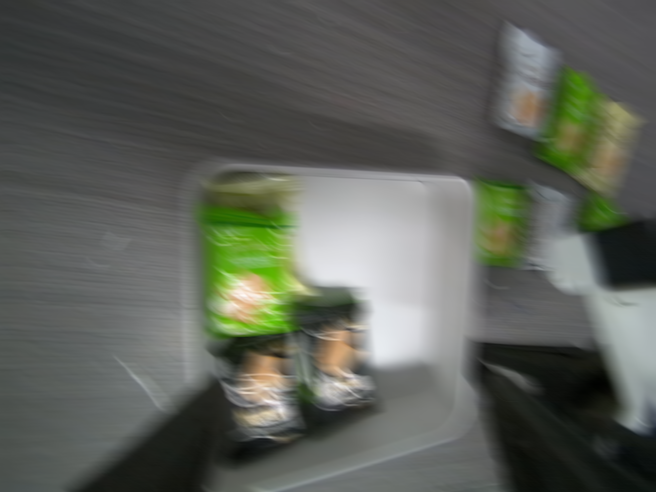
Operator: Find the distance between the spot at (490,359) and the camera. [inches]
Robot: 7.2 inches
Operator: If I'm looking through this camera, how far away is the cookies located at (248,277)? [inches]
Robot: 6.8 inches
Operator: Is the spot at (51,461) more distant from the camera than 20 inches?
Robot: no
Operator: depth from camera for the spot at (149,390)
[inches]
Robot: 8.1 inches
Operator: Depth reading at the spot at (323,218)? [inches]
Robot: 8.6 inches
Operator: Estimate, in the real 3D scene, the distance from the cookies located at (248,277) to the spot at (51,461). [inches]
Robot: 6.9 inches
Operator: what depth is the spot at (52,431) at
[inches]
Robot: 7.7 inches
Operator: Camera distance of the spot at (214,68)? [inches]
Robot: 7.4 inches
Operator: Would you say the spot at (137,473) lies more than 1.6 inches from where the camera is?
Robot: yes
